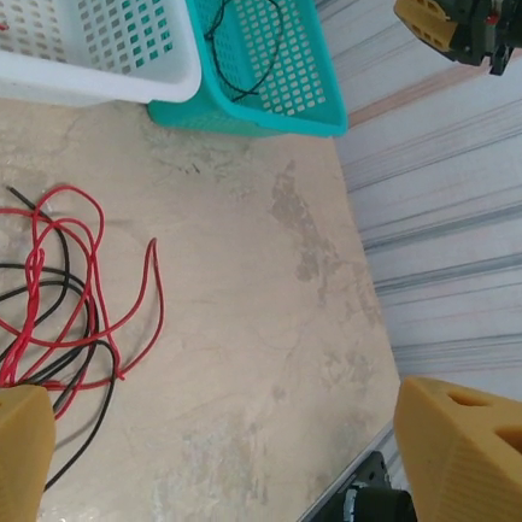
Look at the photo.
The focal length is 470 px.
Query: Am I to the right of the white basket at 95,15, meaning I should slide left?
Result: Yes.
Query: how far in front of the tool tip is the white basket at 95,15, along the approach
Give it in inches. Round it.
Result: Approximately 14 inches.
